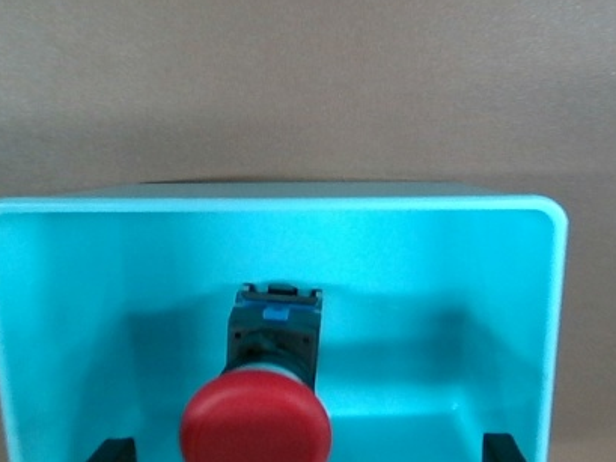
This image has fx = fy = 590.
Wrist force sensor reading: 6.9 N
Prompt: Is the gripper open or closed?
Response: Open

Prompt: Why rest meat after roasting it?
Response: Resting lets the juices settle back through the meat so it stays moist when cut.

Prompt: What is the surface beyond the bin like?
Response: It is a plain brownish-grey surface.

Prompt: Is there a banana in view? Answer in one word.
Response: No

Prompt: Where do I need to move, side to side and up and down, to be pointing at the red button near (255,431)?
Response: 0.5 inches to the left; 0.5 inches up

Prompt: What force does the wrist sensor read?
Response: 6.9 N

